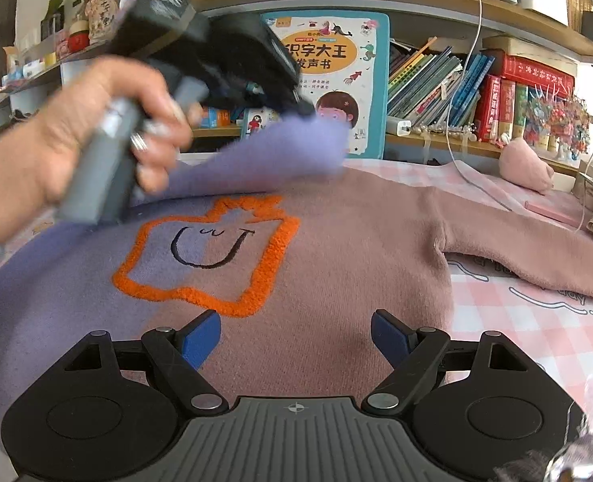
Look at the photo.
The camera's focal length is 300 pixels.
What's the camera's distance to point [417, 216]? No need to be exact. About 28 centimetres.
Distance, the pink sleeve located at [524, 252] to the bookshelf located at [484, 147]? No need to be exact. About 31 centimetres.
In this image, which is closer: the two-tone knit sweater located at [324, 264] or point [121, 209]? Point [121, 209].
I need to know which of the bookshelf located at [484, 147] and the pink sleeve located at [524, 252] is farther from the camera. The bookshelf.
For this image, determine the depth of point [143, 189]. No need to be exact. About 15 centimetres.
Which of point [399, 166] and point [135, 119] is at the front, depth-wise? Point [135, 119].
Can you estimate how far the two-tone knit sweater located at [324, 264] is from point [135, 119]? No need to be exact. About 16 centimetres.
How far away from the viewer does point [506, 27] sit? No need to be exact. About 37 centimetres.
